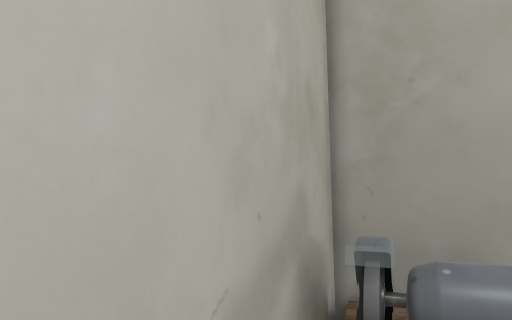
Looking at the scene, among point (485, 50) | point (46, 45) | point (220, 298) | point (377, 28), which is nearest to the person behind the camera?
point (46, 45)

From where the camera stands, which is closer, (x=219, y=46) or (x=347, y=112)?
(x=219, y=46)

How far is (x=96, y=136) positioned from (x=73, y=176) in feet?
0.091

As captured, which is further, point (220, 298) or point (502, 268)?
point (502, 268)

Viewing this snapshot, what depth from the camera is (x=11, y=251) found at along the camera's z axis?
0.184 meters

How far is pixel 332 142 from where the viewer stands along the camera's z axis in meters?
0.933

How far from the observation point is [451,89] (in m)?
0.844

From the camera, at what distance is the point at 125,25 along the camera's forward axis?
0.261 m

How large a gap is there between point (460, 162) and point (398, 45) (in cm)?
26.7

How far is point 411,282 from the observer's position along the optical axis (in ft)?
2.025

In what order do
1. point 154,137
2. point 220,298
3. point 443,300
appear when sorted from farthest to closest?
1. point 443,300
2. point 220,298
3. point 154,137

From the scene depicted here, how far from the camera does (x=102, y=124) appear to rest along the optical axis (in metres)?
0.240

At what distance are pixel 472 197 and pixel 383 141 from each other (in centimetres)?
20.5

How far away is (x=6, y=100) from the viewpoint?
183mm

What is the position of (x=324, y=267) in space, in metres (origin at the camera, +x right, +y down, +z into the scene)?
(0.138, 0.216, 0.855)

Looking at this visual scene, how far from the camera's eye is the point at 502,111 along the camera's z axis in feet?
2.685

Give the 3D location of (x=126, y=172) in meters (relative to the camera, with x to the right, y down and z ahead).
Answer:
(-0.079, 0.008, 0.260)

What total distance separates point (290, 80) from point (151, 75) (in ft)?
1.206

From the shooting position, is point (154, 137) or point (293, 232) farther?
point (293, 232)

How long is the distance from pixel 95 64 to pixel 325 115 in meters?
0.698

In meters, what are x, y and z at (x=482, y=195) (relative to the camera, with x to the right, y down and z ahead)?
(0.450, 0.070, 0.844)

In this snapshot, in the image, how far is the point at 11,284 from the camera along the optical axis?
7.24 inches

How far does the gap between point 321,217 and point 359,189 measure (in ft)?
0.461
